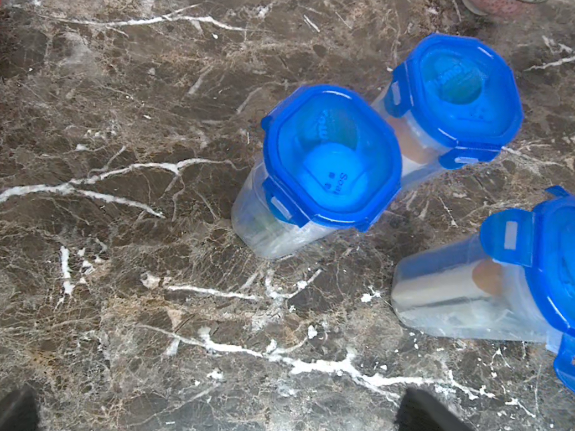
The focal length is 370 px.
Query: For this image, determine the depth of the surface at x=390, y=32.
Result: It's 0.478 m away.
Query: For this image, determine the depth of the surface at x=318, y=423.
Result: It's 0.329 m away.
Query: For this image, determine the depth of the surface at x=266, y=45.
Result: It's 0.415 m away.
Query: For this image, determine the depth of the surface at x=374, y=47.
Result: It's 0.464 m away.
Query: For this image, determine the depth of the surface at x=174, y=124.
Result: It's 0.354 m away.
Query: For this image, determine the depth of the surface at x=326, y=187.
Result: It's 0.222 m away.
